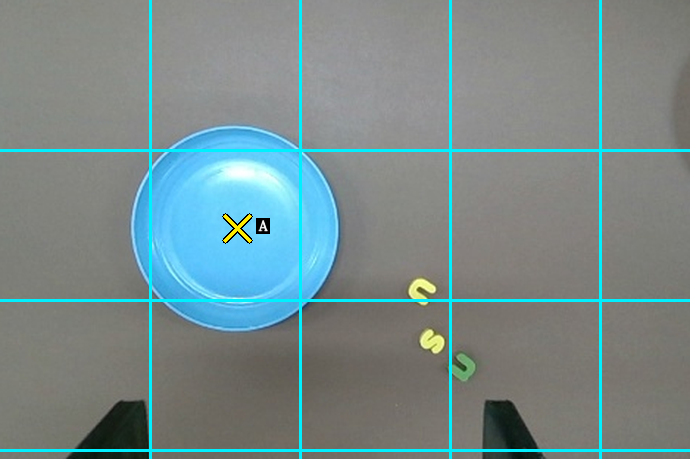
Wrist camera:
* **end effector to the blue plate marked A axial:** 40.3 cm.
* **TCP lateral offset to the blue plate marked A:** Left 10.5 cm.
